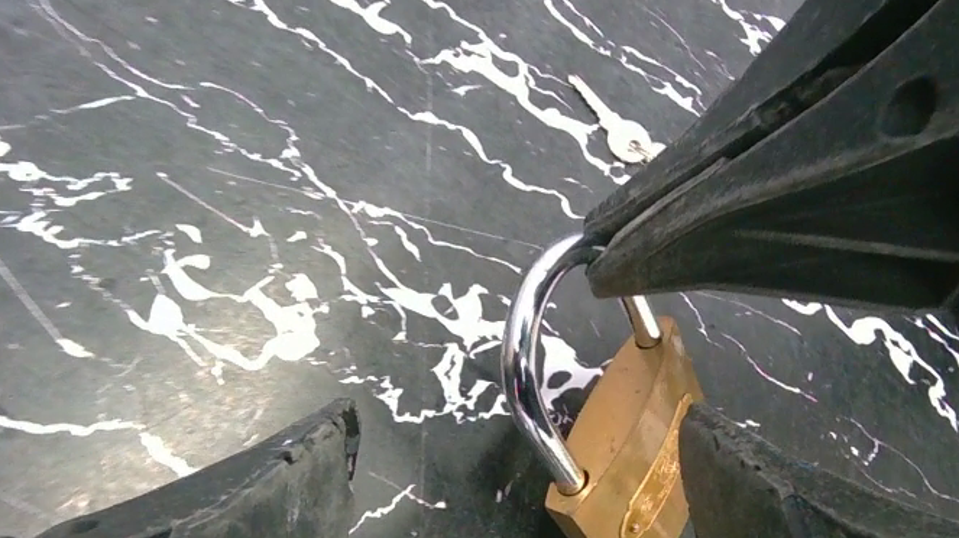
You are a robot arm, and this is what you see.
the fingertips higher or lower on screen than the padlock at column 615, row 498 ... Higher.
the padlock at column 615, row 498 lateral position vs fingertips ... Right by 2.4 cm.
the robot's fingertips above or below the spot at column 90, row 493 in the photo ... Above.
